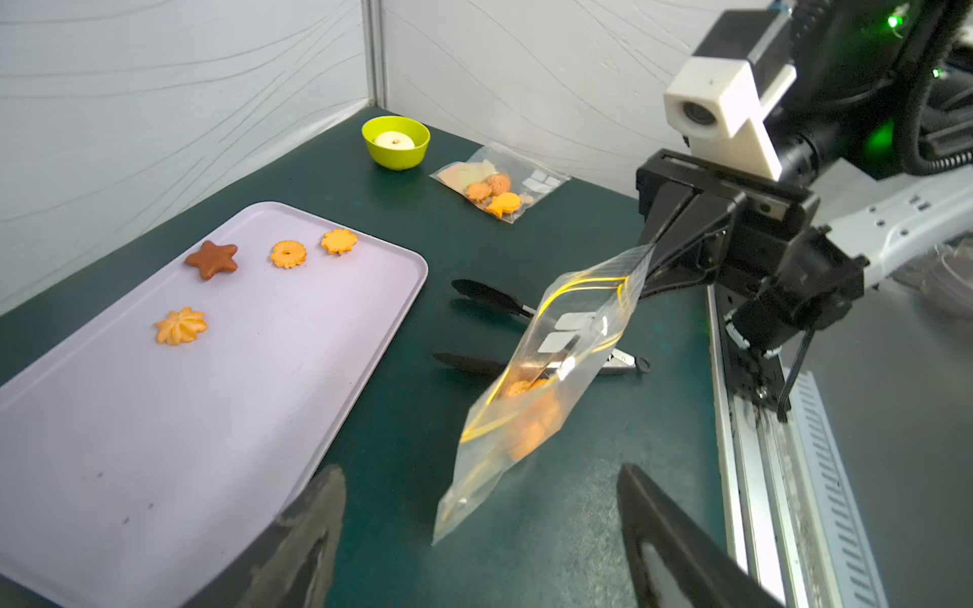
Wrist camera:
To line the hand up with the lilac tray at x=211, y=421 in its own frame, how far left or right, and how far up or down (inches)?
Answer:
To center the lilac tray at x=211, y=421 on the tool axis, the gripper moves 9 in to the left and 6 in down.
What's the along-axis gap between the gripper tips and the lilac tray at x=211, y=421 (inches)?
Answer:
Looks like 6 in.
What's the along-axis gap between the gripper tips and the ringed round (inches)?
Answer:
Looks like 13 in.
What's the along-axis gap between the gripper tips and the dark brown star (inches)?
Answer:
Looks like 12 in.
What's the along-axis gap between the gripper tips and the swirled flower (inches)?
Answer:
Looks like 9 in.
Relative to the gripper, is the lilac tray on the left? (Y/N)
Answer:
Y.
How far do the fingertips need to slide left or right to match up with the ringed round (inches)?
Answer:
Roughly 10 in to the left for the ringed round.
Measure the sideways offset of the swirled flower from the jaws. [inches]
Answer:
Best guess: 12 in to the left.
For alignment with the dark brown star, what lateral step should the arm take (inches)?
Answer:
12 in to the left.
